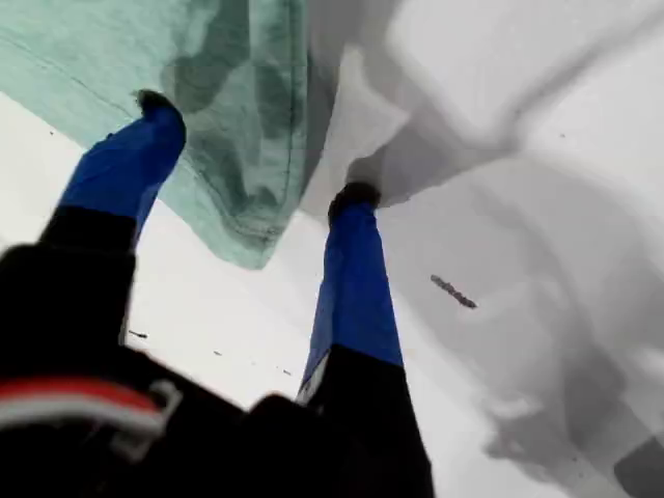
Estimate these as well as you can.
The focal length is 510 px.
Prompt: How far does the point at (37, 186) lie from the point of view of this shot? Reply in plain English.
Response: The point at (37, 186) sits about 264 mm away.

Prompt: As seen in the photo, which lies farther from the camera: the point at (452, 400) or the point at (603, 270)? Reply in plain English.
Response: The point at (452, 400) is farther.

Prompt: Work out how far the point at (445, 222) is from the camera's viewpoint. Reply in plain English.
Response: About 181 mm from the camera.

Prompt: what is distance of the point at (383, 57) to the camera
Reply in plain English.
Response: That's 157 mm.

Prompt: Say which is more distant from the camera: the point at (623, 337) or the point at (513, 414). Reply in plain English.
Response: The point at (513, 414), it's more distant.

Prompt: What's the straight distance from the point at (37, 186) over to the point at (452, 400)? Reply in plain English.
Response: Looks like 231 mm.

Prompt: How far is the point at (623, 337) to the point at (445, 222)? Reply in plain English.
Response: About 73 mm, straight-line.

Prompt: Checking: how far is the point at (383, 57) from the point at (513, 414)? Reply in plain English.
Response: approx 157 mm

